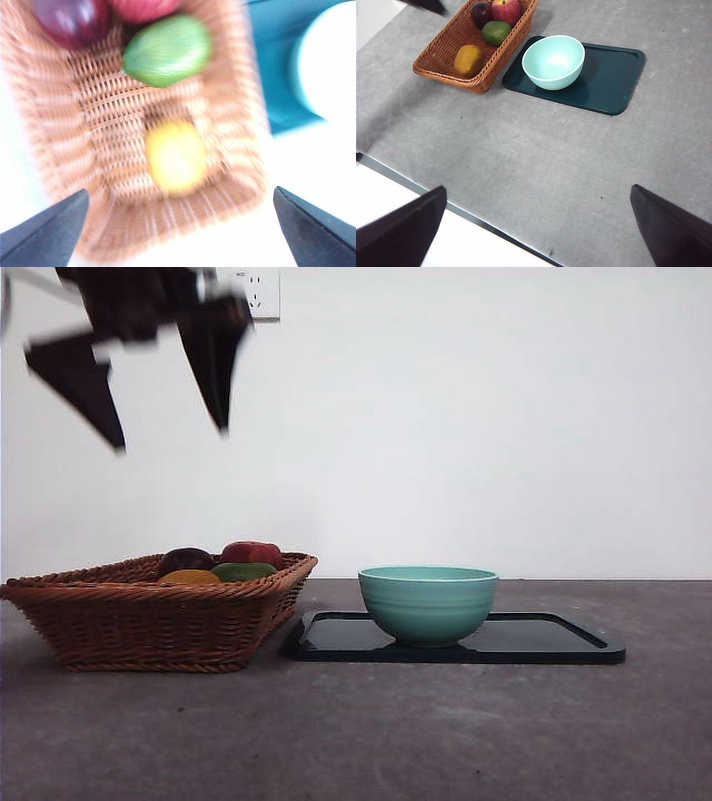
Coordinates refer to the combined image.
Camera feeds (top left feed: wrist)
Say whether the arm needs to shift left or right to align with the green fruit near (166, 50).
The green fruit near (166, 50)? left.
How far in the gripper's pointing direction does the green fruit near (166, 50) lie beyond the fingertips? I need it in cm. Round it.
About 13 centimeters.
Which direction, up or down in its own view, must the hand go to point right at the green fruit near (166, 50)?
Should be up.
